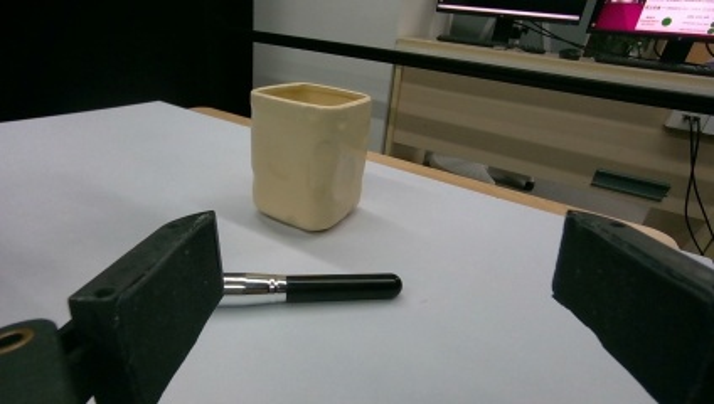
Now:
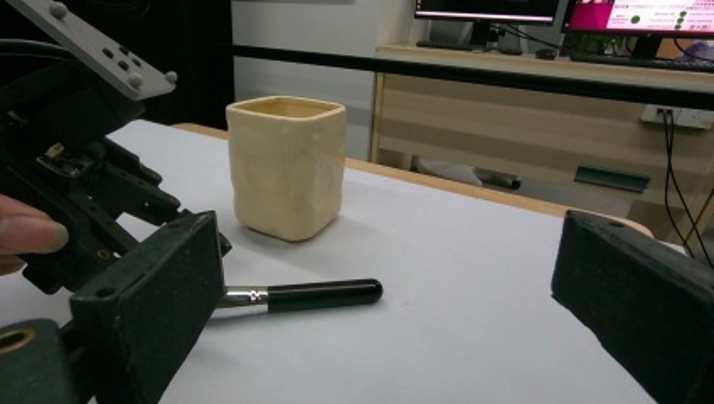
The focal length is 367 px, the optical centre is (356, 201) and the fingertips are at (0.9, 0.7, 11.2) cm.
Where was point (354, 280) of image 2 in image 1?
[374, 274]
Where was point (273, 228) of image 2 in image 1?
[292, 216]
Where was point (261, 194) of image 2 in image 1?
[282, 182]
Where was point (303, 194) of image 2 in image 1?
[324, 184]
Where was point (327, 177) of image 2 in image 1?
[349, 168]
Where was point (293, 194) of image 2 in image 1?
[314, 183]
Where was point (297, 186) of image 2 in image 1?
[318, 175]
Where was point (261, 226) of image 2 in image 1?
[279, 214]
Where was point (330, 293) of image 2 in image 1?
[350, 286]
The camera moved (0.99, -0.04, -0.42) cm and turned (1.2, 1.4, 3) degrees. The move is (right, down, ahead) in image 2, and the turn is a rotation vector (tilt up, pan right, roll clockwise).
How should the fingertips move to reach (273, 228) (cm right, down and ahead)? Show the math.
Same point in image 1: (292, 216)
Lens distortion: small
Corrected for the turn = (292, 216) rotated by (-1.2, -1.4, -3) degrees = (284, 227)
Disparity in x = 284 - 273 = 11 px
Pixels from centre = 284 - 356 = -72 px
Depth = (focal length · move right - pixels from centre · move ahead) / disparity = (367 · 0.99 - (-72) · (-0.42)) / 11 = (363.33 - 30.24) / 11 = 333.09 / 11 = 30.3 cm
Right of the camera = (x - centre x) · depth / focal length = (273 - 356) · 30.3 / 367 = -6.9 cm
Down from the camera = (y - centre y) · depth / focal length = (228 - 201) · 30.3 / 367 = 2.2 cm
Offset = (right, down, depth) - fingertips = (-6.9, 2.2, 30.3) - (0.9, 0.7, 11.2) = (-7.8, 1.5, 19.1) cm
Would the fingertips close on that exact spot? no
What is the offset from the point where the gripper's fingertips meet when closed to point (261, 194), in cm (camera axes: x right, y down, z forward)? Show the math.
Same point in image 1: (282, 182)
Lens distortion: small
Corrected for the turn = (282, 182) rotated by (-1.2, -1.4, -3) degrees = (272, 194)
Disparity in x = 272 - 261 = 11 px
Pixels from centre = 272 - 356 = -84 px
Depth = (focal length · move right - pixels from centre · move ahead) / disparity = (367 · 0.99 - (-84) · (-0.42)) / 11 = (363.33 - 35.28) / 11 = 328.05 / 11 = 29.8 cm
Right of the camera = (x - centre x) · depth / focal length = (261 - 356) · 29.8 / 367 = -7.7 cm
Down from the camera = (y - centre y) · depth / focal length = (194 - 201) · 29.8 / 367 = -0.6 cm
Offset = (right, down, depth) - fingertips = (-7.7, -0.6, 29.8) - (0.9, 0.7, 11.2) = (-8.6, -1.3, 18.6) cm
Would the fingertips close on that exact spot? no
